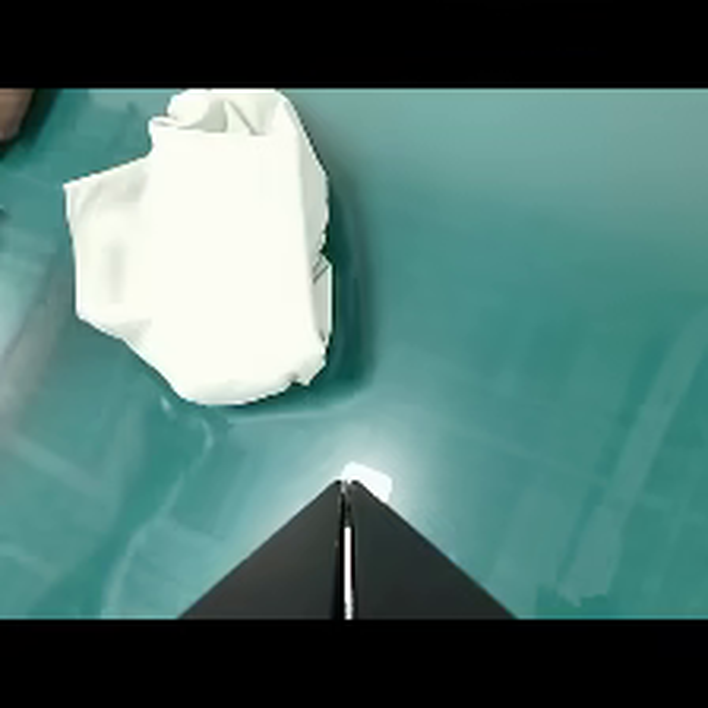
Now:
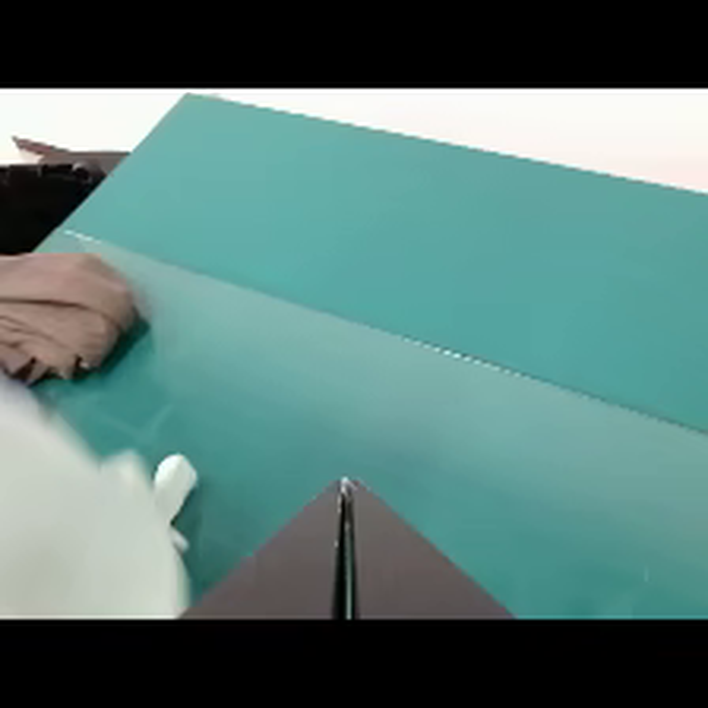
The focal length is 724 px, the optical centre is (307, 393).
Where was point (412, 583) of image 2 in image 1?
on the gripper
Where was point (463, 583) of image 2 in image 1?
on the gripper
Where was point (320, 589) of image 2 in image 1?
on the gripper
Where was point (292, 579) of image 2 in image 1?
on the gripper
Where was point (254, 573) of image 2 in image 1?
on the gripper
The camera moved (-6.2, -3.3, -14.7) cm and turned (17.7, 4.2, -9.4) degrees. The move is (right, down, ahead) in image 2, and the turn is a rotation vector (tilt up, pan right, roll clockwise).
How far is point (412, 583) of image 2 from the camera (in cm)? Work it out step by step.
In image 1: it moves with the camera, so can't triangulate
Estimated depth ≈ 11.6 cm
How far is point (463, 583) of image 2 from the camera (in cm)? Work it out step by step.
In image 1: it moves with the camera, so can't triangulate
Estimated depth ≈ 11.8 cm
